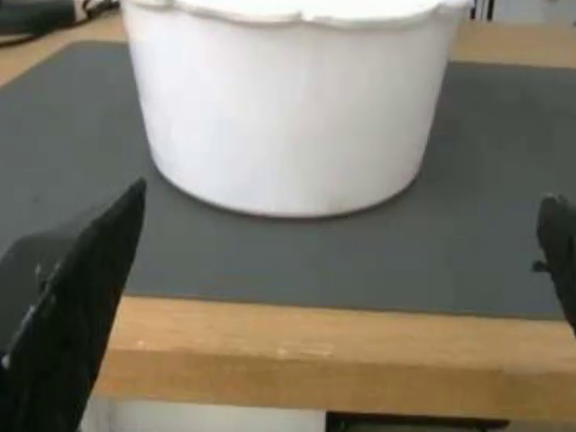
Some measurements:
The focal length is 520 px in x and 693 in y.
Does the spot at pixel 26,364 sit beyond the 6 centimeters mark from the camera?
Yep.

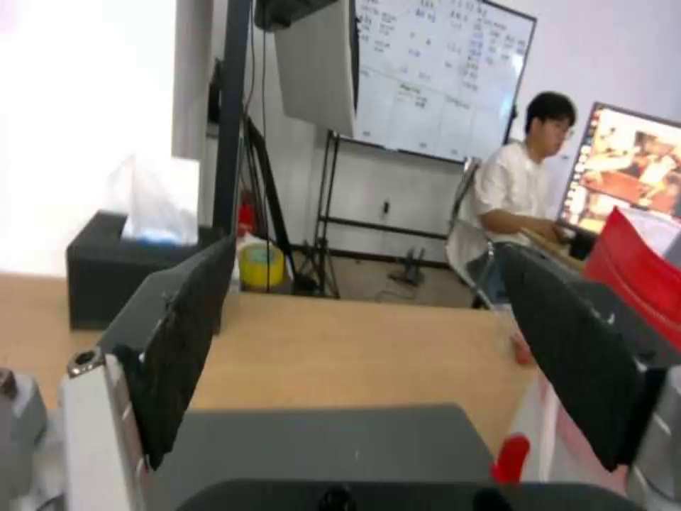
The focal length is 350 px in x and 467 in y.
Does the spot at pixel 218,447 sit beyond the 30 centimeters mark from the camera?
Yep.

